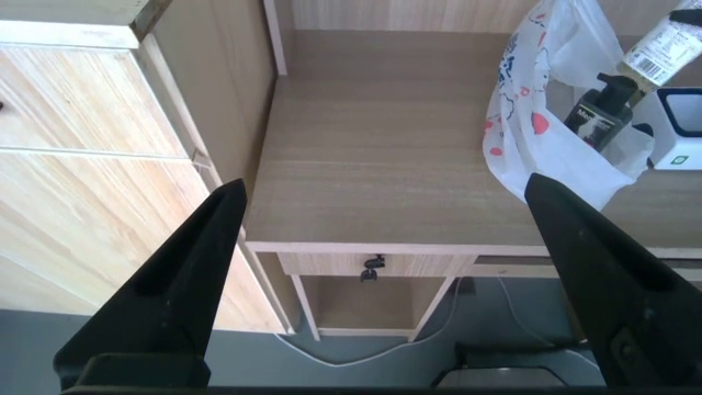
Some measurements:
From the camera, how far is the spot at pixel x=318, y=187? (in mm) Format: JSON
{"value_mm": 496}
Distance of the spot at pixel x=136, y=261 from the lens? (in mm) Format: JSON
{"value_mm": 638}
Camera-to-spot at pixel x=316, y=116 range? (in mm) Format: JSON
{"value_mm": 569}
How far from the spot at pixel x=316, y=116 is the spot at pixel x=476, y=259? (in mm) Format: JSON
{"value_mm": 317}
Is the spot at pixel x=476, y=259 out past 1000 mm from the camera? Format: JSON
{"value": false}
